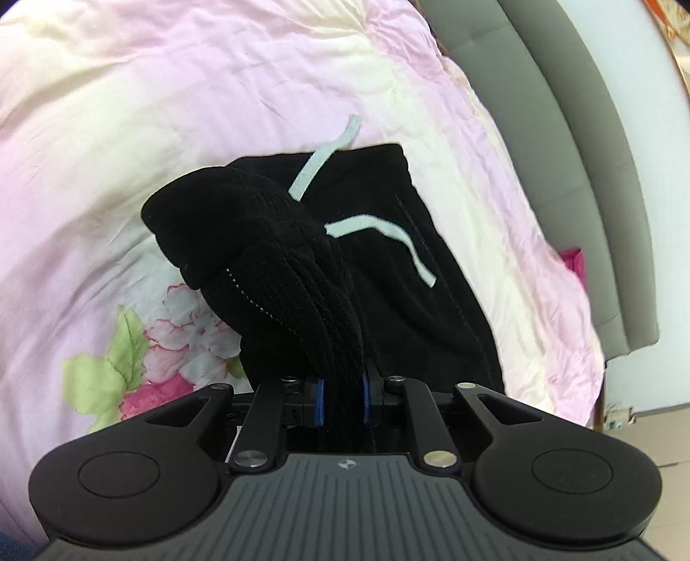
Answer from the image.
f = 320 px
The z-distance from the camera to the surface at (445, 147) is 58.5 cm.
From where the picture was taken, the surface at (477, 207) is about 61.5 cm away.
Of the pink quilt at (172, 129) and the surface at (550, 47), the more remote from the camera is the surface at (550, 47).
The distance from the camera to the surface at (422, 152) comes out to 50.9 cm.
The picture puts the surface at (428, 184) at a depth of 49.6 cm.
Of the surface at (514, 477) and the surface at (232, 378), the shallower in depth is the surface at (514, 477).
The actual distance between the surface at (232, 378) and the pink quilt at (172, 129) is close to 21.9 cm.
